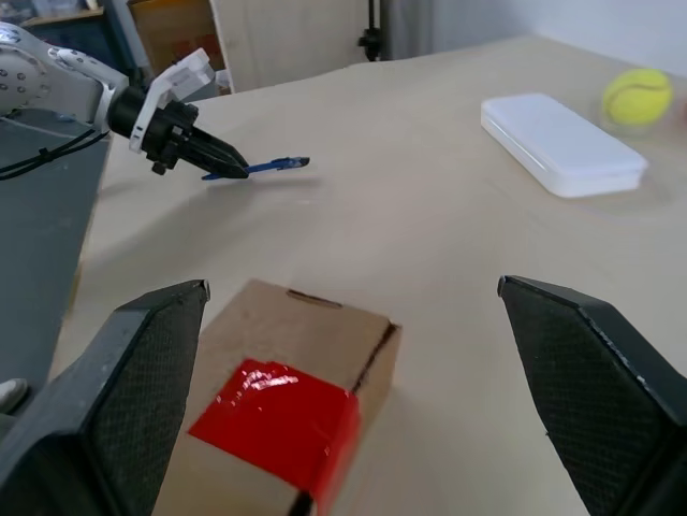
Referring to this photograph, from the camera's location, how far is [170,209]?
427 millimetres

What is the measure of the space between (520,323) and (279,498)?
10.2cm

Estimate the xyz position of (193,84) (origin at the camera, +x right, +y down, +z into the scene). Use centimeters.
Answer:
(-13.3, -16.1, 39.0)

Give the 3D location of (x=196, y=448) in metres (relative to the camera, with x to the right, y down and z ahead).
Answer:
(-0.053, 0.072, 0.158)

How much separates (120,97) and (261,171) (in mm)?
150

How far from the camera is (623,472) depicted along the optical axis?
0.062m

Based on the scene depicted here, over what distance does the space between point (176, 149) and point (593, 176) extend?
1.241 feet

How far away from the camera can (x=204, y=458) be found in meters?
0.155

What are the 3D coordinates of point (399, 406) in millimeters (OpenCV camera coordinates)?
(35, 82, 232)

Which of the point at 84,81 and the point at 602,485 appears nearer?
the point at 602,485

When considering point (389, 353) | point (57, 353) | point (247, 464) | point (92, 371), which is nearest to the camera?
point (92, 371)

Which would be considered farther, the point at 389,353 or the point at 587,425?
the point at 389,353

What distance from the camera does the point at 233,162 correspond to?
42.1 centimetres

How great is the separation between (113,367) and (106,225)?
40.9 centimetres

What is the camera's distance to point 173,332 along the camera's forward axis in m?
0.082

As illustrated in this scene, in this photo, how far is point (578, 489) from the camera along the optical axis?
71 mm

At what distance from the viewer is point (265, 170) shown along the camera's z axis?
0.444 m

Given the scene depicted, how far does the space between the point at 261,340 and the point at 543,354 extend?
0.467 feet

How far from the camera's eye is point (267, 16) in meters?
0.949

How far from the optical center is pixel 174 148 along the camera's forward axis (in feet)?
1.292

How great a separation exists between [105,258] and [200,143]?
136mm

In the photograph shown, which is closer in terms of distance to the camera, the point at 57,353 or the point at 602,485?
the point at 602,485

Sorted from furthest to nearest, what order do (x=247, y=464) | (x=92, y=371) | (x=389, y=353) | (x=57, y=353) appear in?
(x=57, y=353) → (x=389, y=353) → (x=247, y=464) → (x=92, y=371)
